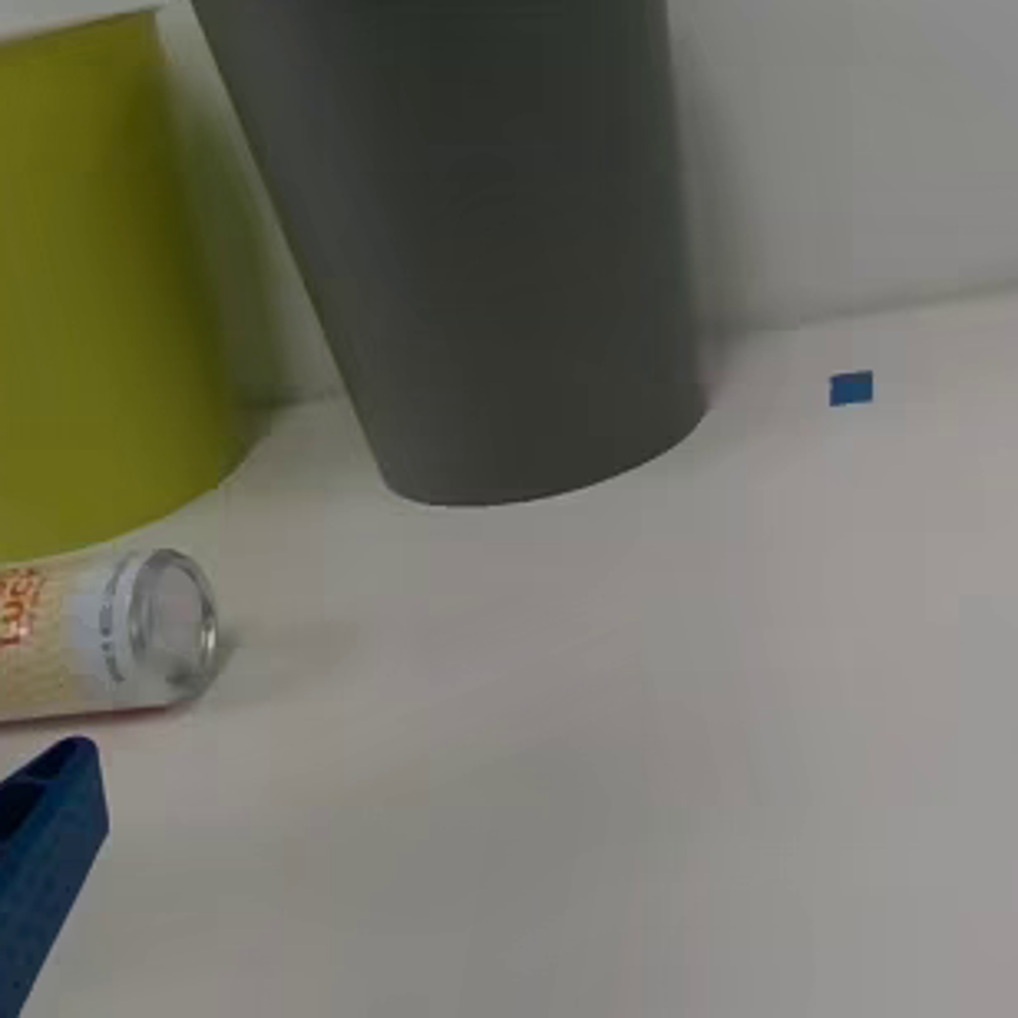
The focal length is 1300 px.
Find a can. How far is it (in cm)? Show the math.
Location: (38, 636)
Endpoints: (18, 567), (45, 723)
Size in the image = sqrt((45 - 18)^2 + (723 - 567)^2) = 158 px
True size ≈ 5.4 cm
Distance from the camera = focal length * true size / size in the image = 1300 * 5.4 / 158 = 44.4 cm
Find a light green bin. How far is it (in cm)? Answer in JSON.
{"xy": [11, 289], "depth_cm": 55.9}
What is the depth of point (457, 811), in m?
0.355
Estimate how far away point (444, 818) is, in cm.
35.3
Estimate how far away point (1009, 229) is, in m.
0.659
